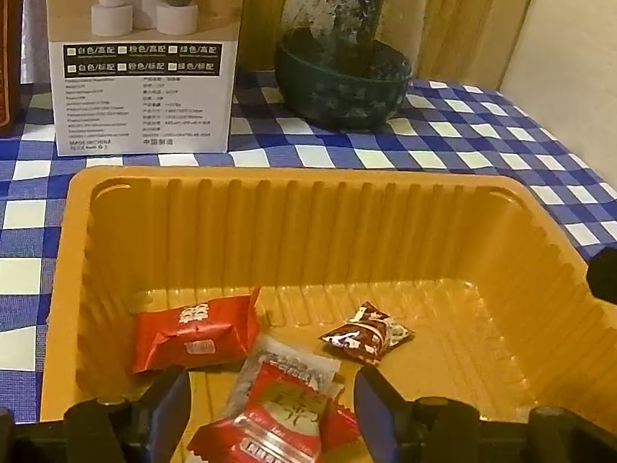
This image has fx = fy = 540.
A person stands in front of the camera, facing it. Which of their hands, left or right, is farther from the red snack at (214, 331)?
left
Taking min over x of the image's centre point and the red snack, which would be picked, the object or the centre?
the object
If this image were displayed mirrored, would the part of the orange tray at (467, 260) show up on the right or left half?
left
